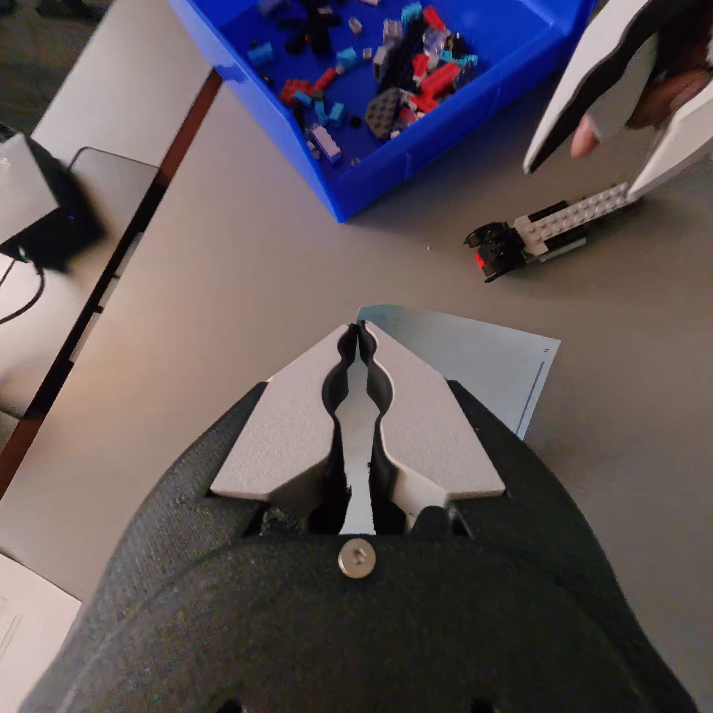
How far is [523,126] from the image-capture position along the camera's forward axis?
0.253 m

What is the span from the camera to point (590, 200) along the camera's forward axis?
0.709 ft

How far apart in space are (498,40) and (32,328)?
46.6cm

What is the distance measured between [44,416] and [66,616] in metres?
0.153

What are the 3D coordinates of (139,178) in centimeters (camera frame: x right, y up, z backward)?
(-20.9, 17.1, -28.7)

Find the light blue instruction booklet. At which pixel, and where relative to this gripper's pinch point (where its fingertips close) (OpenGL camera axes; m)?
(482, 362), offset (0.092, -0.021, -0.066)

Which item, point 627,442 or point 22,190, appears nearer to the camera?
point 627,442

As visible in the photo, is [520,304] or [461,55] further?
[461,55]

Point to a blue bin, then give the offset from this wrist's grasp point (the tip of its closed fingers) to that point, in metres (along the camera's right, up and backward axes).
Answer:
(386, 185), offset (0.022, 0.112, -0.071)

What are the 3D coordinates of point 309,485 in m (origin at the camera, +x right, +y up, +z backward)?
(-0.011, -0.029, -0.068)

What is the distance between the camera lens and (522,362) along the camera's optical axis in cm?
21.6

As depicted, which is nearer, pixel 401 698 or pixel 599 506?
pixel 401 698

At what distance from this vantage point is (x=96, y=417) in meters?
0.245

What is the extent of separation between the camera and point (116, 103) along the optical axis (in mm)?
309

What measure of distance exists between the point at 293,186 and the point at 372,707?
30.7 cm

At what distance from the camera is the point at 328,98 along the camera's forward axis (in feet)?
0.906

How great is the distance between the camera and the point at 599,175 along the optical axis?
23.7cm

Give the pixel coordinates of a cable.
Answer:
(42, 282)

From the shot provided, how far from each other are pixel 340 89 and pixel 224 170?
0.429ft

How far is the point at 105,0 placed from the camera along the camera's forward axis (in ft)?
5.110
